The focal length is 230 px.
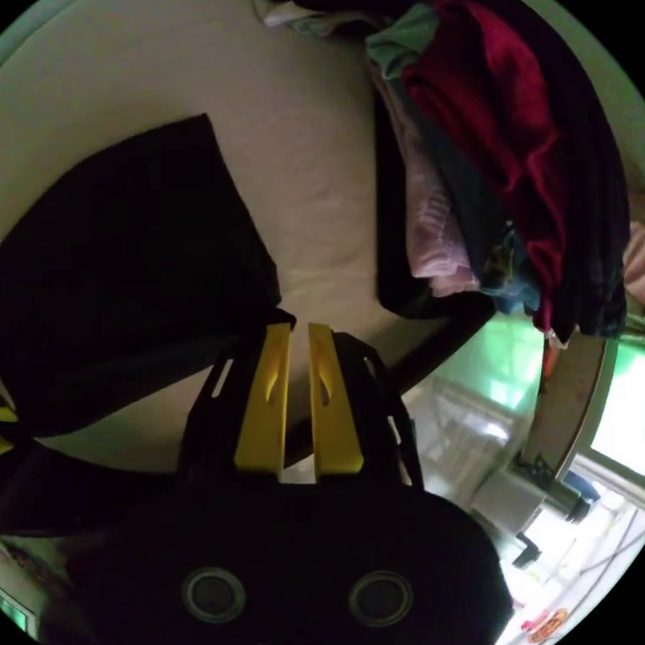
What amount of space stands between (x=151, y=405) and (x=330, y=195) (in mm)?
317

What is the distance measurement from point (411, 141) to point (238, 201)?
221mm

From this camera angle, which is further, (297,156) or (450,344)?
(450,344)

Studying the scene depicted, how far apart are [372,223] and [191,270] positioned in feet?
0.70

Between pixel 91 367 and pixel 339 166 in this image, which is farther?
pixel 339 166

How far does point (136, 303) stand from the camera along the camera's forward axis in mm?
181

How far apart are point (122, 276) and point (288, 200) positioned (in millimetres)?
188

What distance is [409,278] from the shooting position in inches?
10.41

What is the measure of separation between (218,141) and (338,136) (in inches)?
5.60

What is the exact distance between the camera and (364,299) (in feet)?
0.92

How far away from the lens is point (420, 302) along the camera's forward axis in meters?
0.28

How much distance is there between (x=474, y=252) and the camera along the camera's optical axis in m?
0.24

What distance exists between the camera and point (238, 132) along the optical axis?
19.6 cm

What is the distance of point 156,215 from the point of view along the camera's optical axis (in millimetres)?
174

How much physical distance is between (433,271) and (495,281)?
0.07 metres

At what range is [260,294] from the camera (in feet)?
0.76

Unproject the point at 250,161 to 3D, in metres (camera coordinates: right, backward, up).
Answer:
(-0.072, -0.208, 0.174)

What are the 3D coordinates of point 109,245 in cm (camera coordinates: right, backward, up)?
(-20.4, -15.8, 7.8)

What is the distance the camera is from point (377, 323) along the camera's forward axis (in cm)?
29.4

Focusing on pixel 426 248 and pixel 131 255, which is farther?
pixel 426 248

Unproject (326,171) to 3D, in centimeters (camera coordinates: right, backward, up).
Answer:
(0.8, -23.9, 17.5)
